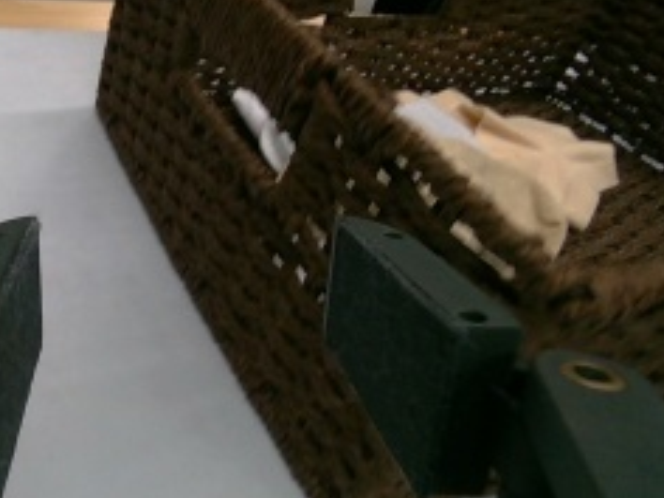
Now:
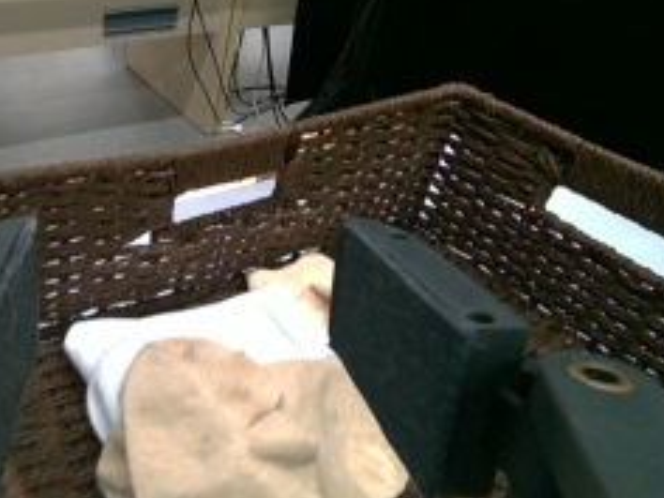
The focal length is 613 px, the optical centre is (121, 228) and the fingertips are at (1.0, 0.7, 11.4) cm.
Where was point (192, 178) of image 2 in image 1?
out of view
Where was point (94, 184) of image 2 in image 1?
out of view
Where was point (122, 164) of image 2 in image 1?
out of view
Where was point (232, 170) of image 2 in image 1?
out of view
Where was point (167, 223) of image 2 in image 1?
[344, 10]
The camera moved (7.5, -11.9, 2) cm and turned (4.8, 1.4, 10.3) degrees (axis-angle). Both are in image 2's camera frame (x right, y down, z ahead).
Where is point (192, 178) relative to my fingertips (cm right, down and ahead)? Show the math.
In image 1: out of view, so can't triangulate
Depth by eye ≈ 35.3 cm
Right of the camera = (x - centre x) × depth / focal length = (192 - 121) × 35.3 / 613 = 4.1 cm
Down from the camera = (y - centre y) × depth / focal length = (178 - 228) × 35.3 / 613 = -2.9 cm
From the fingertips = (right, down, depth) - fingertips = (4.1, -2.9, 35.3) - (1.0, 0.7, 11.4) = (3.1, -3.6, 23.9) cm
Between the fingers? no
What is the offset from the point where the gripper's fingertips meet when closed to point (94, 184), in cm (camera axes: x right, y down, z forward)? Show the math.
In image 1: out of view, so can't triangulate
Depth by eye ≈ 32.6 cm
Right of the camera = (x - centre x) × depth / focal length = (94 - 121) × 32.6 / 613 = -1.4 cm
Down from the camera = (y - centre y) × depth / focal length = (184 - 228) × 32.6 / 613 = -2.3 cm
From the fingertips = (right, down, depth) - fingertips = (-1.4, -2.3, 32.6) - (1.0, 0.7, 11.4) = (-2.4, -3.0, 21.2) cm
Between the fingers? no
